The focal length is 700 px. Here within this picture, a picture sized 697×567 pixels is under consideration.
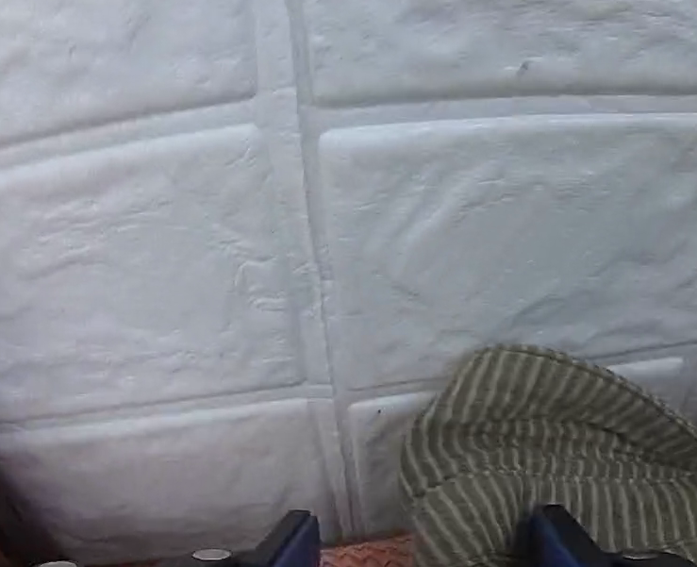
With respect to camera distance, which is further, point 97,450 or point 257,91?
point 97,450

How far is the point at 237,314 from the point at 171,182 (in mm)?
32

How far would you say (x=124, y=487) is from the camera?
6.66 inches

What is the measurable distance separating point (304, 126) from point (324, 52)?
0.014 m

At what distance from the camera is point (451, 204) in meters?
0.130

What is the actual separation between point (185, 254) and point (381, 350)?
0.047 m

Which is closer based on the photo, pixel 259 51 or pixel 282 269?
pixel 259 51

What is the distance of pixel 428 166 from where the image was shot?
124 mm

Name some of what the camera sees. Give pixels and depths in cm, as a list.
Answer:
- white brick-pattern wall (487,0): 10.6 cm

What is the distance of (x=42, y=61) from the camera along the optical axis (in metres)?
0.104

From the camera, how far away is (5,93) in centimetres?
10.6

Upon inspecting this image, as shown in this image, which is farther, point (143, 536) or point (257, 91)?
point (143, 536)

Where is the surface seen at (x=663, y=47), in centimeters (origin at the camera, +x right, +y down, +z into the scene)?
(5.4, -4.3, 11.2)

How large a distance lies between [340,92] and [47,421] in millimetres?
100

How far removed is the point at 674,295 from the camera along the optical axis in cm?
15.0

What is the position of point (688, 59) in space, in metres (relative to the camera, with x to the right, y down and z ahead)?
(0.060, -0.042, 0.114)

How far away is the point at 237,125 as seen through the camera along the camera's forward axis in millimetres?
116

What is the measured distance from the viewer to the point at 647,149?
0.126m
